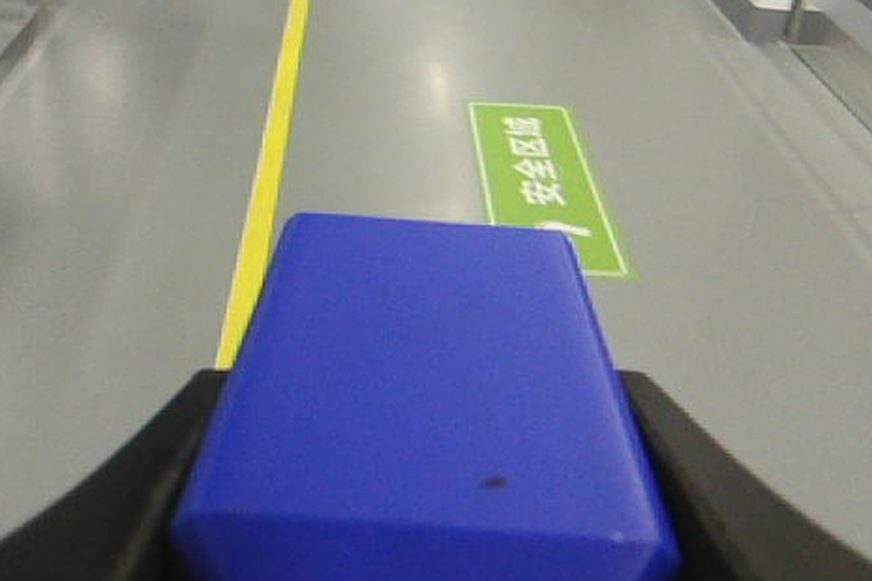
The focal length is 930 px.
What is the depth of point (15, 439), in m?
1.374
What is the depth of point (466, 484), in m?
0.093
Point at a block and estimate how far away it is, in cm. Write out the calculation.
Position in the image: (419, 505)
Edge pixels: (201, 450), (642, 450)
Span in pixels = 642 − 201 = 441 px
Physical span ≈ 4.6 cm
Distance from the camera = focal length × physical span / span in pixels = 930 × 4.6 / 441 = 9.7 cm
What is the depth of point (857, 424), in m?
1.563
